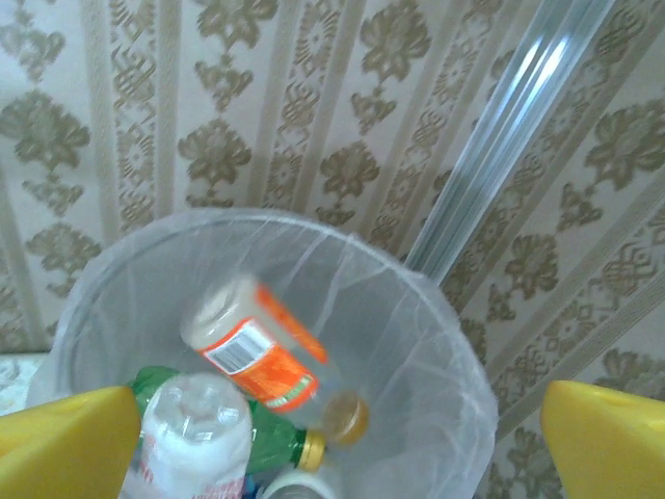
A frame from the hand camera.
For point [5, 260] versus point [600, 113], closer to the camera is point [600, 113].
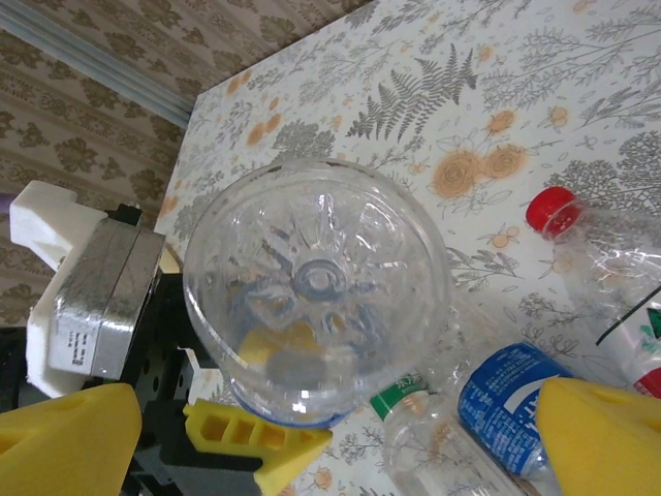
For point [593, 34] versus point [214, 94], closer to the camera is point [593, 34].
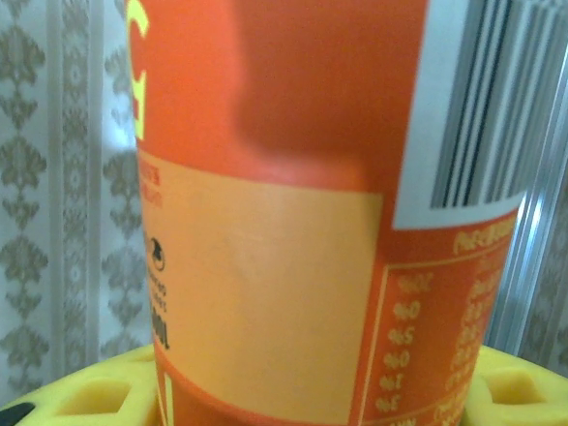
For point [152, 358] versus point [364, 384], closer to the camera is point [364, 384].
